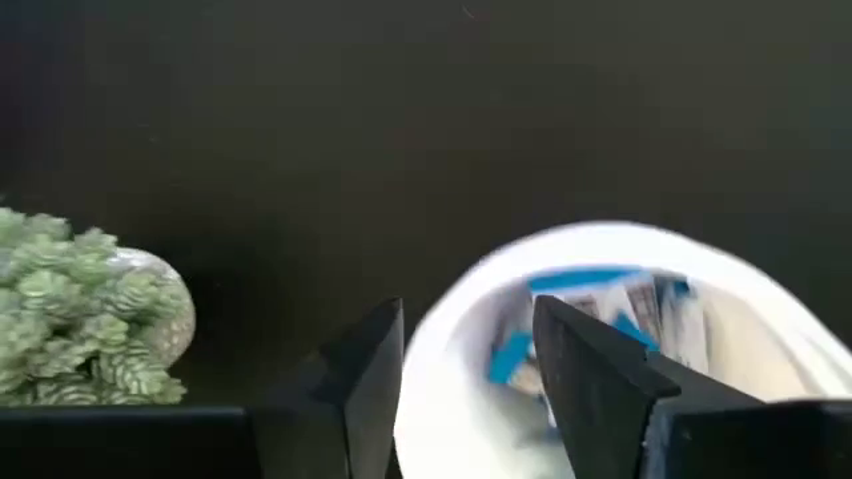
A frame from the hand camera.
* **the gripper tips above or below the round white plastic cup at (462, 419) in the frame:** above
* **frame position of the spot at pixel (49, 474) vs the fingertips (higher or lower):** lower
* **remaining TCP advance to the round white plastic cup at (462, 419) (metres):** 0.05
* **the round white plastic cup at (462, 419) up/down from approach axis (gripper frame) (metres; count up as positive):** -0.08
